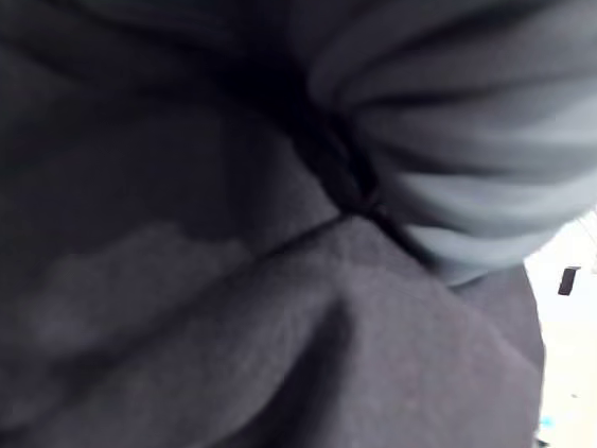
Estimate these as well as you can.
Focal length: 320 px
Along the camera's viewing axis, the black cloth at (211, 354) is 6.6 cm out.
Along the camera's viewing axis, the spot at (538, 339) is 9.5 cm out.
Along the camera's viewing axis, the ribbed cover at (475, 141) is 6.2 cm out.
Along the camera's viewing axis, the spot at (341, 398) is 6.3 cm out.
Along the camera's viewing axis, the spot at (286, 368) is 6.8 cm out.
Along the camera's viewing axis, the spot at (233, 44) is 8.3 cm out.
